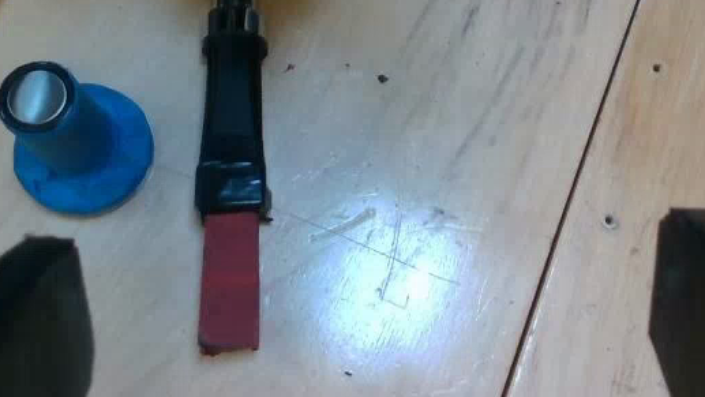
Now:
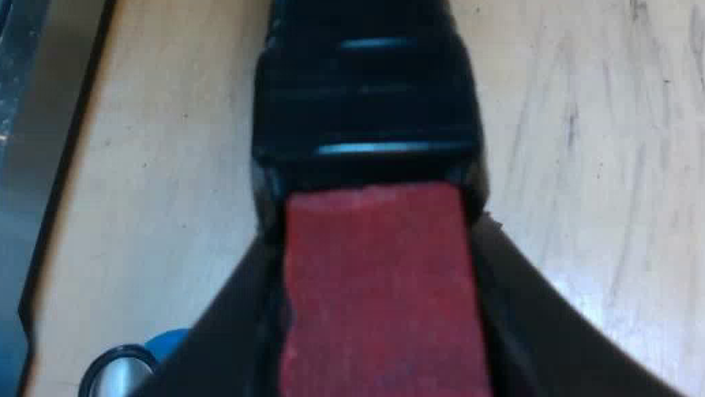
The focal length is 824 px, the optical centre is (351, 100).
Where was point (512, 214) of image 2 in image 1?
[400, 74]
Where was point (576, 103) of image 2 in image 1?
[480, 0]
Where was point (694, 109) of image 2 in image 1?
[573, 32]
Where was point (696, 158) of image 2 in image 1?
[559, 70]
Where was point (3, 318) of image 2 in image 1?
out of view
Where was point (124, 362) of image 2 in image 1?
[45, 75]
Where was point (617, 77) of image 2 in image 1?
out of view
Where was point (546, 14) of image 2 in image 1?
out of view
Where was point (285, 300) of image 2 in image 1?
on the gripper
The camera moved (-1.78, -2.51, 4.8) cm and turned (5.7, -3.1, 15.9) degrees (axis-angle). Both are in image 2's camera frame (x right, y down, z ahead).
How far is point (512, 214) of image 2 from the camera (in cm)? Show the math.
Match in image 1: (400, 74)
Lens distortion: small
Corrected for the turn = (400, 74) rotated by (-5.7, 3.1, -15.9) degrees = (447, 136)
Shift in y = 136 - 214 = -78 px
Pixels from centre = 136 - 100 = 36 px
Depth = (focal length * move down - pixels from centre * move ahead) / shift = (824 * (-2.51) - 36 * 4.8) / (-78) = (-2068.24 - 172.8) / (-78) = -2241.04 / (-78) = 28.7 cm
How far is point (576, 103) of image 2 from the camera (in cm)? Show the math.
Match in image 1: (480, 0)
Lens distortion: small
Corrected for the turn = (480, 0) rotated by (-5.7, 3.1, -15.9) degrees = (503, 43)
Shift in x = 503 - 576 = -73 px
Pixels from centre = 503 - 351 = 152 px
Depth = (focal length * move right - pixels from centre * move ahead) / shift = (824 * (-1.78) - 152 * 4.8) / (-73) = (-1466.72 - 729.6) / (-73) = -2196.32 / (-73) = 30.1 cm
